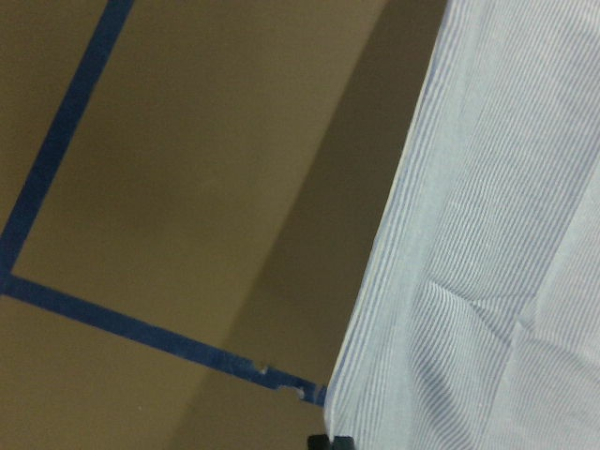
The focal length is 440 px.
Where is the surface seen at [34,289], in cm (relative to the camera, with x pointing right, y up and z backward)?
(-11.8, -2.7, -19.3)

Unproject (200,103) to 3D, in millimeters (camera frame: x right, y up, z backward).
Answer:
(-47, 58, -203)

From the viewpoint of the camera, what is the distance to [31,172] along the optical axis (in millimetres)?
191

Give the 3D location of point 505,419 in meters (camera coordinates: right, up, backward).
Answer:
(0.103, -0.097, -0.219)

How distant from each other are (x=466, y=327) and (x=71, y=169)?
19.9cm

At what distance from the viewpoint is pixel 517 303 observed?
0.726 feet

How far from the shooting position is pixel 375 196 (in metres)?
0.221

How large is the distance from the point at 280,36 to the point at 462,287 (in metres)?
0.150

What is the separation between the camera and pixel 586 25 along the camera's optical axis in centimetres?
22.8

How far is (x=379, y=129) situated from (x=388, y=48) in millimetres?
41

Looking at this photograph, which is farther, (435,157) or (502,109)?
(502,109)

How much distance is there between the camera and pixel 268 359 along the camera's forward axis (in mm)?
213

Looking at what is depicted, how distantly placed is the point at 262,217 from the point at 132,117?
7.4 centimetres

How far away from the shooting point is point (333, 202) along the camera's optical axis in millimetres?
217

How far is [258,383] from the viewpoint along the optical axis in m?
0.212

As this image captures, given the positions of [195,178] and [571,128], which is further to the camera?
[571,128]

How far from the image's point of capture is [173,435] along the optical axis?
0.206 m

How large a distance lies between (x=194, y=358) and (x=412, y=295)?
0.107 m

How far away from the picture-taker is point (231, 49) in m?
0.204

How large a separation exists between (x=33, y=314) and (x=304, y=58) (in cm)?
17.1
